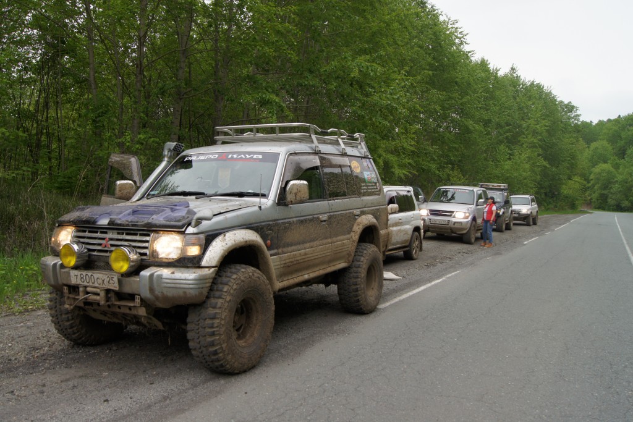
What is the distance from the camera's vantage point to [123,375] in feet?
14.2

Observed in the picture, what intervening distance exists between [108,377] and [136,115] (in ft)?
33.5

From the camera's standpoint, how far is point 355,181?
6.83 meters

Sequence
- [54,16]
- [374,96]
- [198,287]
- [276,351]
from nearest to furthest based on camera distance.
[198,287] < [276,351] < [54,16] < [374,96]

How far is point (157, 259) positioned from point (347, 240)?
2762 mm

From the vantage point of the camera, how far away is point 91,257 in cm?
436

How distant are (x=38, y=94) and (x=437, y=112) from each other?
22.2 m

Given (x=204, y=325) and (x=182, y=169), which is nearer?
(x=204, y=325)

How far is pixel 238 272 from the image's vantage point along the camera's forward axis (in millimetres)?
4410

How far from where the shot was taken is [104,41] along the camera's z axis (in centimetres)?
1372

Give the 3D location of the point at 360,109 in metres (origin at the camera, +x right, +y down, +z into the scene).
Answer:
(1.34, -3.12, 15.23)

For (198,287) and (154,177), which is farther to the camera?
(154,177)

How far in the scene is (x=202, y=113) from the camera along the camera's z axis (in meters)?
17.6

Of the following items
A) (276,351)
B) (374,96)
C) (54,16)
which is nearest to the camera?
(276,351)

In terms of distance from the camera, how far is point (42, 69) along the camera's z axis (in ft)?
45.2

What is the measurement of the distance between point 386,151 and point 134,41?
32.9 ft

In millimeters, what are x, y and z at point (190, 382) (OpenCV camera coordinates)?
(-1064, 1454, 4191)

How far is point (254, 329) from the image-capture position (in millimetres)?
4637

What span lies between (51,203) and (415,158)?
66.2ft

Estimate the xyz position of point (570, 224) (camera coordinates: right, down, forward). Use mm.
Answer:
(16858, 903, 32906)

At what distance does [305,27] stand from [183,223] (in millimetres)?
12753

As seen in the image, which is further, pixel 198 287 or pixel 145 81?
pixel 145 81

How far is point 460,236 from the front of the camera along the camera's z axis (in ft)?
63.3
